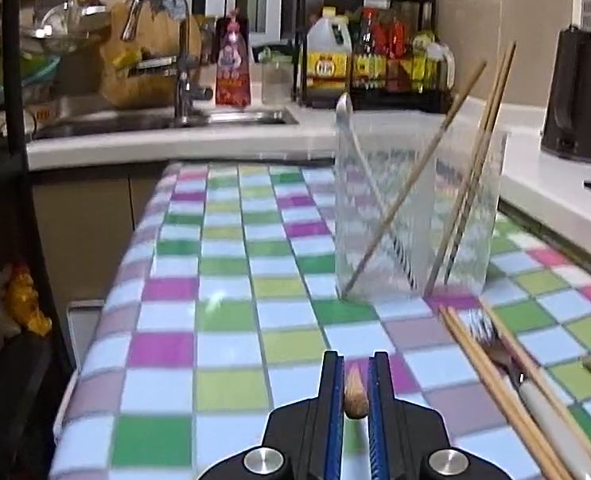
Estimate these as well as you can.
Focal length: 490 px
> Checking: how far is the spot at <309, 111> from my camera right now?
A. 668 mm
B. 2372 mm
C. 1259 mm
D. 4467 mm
C
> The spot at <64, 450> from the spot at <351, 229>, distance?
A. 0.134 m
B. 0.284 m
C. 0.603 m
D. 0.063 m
B
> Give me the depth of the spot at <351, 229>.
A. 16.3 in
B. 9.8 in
A
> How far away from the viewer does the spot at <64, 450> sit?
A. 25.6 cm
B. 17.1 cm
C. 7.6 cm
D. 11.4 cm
A
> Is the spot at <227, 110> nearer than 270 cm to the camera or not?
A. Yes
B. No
A
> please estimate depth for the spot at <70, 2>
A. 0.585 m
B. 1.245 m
B
